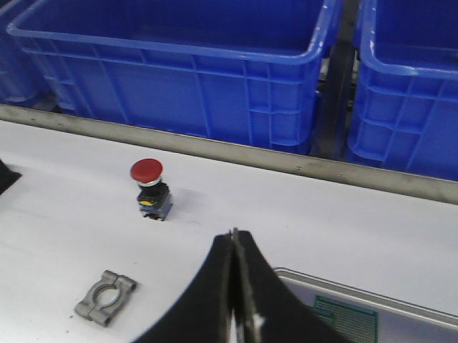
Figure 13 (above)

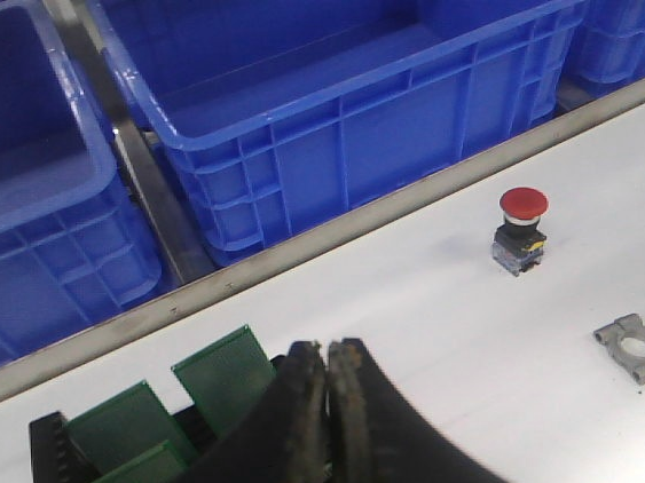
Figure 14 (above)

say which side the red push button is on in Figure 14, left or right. right
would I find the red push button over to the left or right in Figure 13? left
